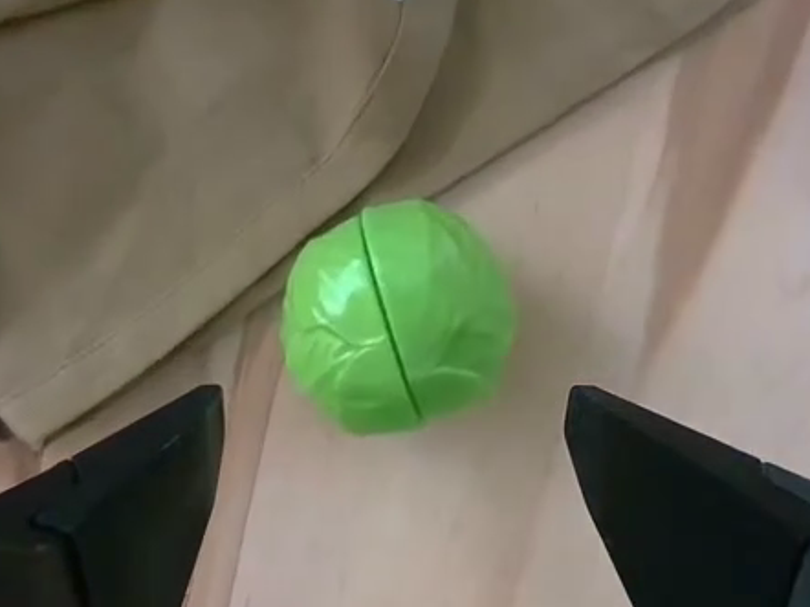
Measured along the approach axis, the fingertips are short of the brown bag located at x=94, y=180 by 5.4 centimeters.
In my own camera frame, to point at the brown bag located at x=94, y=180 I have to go up.
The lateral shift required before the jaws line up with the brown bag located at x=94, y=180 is 7.5 centimeters left.
